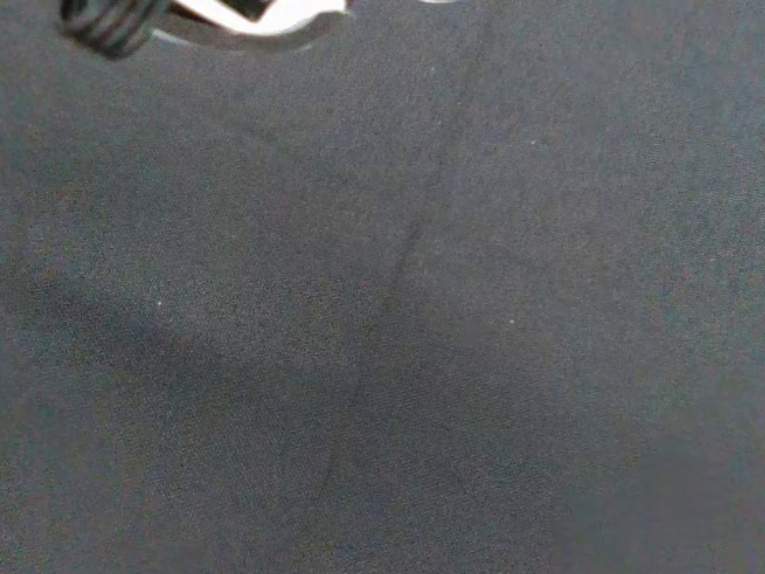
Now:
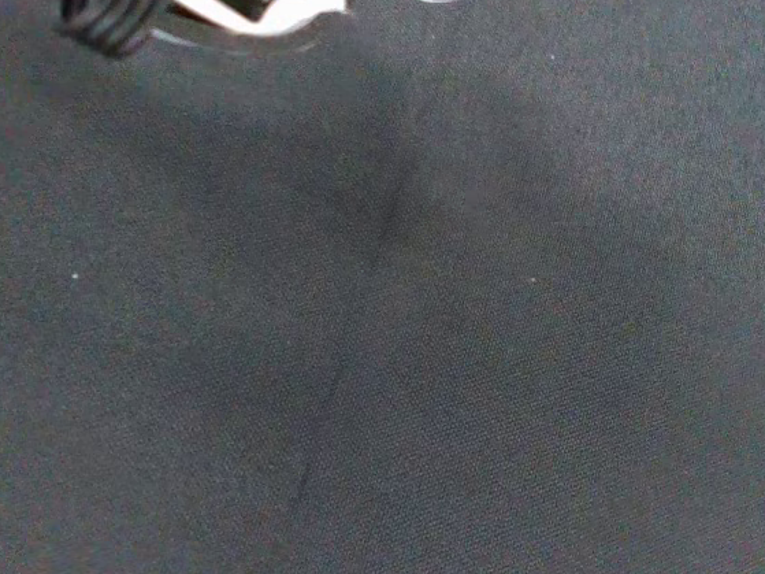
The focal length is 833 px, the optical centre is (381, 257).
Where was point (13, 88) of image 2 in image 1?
[112, 149]
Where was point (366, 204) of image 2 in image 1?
[384, 252]
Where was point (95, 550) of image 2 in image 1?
[166, 518]
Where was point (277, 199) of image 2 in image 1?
[314, 245]
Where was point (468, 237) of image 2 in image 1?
[464, 283]
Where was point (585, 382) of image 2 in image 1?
[552, 405]
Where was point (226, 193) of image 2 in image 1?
[275, 239]
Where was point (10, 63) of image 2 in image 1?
[111, 129]
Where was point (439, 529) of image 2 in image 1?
[433, 516]
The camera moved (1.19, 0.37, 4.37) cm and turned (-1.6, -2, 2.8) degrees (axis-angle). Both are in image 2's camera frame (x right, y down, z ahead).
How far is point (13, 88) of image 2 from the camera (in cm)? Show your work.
Same point in image 1: (112, 149)
Lens distortion: small
Corrected for the turn = (112, 149) rotated by (1.6, 2, -2.8) degrees = (137, 139)
Parallax in x = 137 − 13 = 124 px
Pixels from centre = 137 − 381 = -244 px
Depth = (focal length × move right − pixels from centre × move ahead) / parallax = (833 × 1.19 − (-244) × 4.37) / 124 = (991.27 − (-1066.28)) / 124 = 2057.55 / 124 = 16.6 cm
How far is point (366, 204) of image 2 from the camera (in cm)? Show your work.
Same point in image 1: (384, 252)
Lens distortion: small
Corrected for the turn = (384, 252) rotated by (1.6, 2, -2.8) degrees = (412, 228)
Parallax in x = 412 − 366 = 46 px
Pixels from centre = 412 − 381 = 31 px
Depth = (focal length × move right − pixels from centre × move ahead) / parallax = (833 × 1.19 − 31 × 4.37) / 46 = (991.27 − 135.47) / 46 = 855.8 / 46 = 18.6 cm
